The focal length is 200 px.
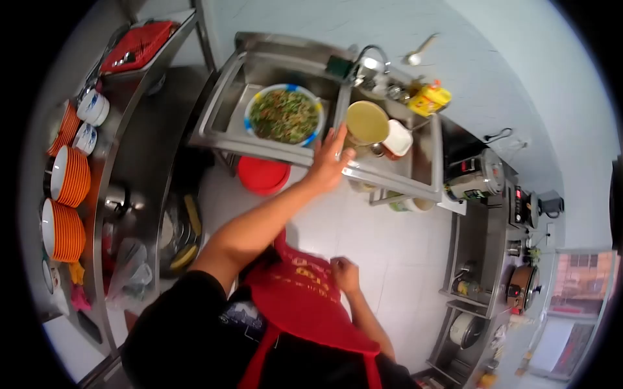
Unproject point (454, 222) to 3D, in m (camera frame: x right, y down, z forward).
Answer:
(1.424, 0.188, 1.801)

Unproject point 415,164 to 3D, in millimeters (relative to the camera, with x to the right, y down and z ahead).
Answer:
(538, -231, 1046)

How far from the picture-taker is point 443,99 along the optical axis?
753 mm

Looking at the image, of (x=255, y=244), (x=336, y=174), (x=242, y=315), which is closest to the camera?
(x=242, y=315)

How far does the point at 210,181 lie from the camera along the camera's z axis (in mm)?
1149

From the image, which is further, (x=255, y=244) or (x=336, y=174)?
(x=336, y=174)

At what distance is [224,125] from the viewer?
2.677 feet

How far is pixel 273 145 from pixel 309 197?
1.486 ft

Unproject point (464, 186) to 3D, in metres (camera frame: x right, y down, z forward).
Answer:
(1.168, -0.155, 1.338)

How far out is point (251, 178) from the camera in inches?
45.67

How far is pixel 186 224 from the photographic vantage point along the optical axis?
1106 mm

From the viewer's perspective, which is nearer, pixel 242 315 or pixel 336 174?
pixel 242 315

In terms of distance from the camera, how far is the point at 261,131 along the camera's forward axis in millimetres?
814

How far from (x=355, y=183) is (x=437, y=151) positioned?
798 millimetres

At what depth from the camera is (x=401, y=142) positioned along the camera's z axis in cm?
109.5

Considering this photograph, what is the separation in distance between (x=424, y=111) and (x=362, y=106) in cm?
34.8

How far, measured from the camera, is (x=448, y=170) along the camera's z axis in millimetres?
1426

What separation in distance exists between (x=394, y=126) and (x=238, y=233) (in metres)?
1.085

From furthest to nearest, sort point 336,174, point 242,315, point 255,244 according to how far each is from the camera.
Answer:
point 336,174
point 255,244
point 242,315

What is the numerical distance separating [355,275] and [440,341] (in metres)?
2.297

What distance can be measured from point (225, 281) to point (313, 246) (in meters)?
1.216

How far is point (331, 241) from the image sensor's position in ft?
4.938
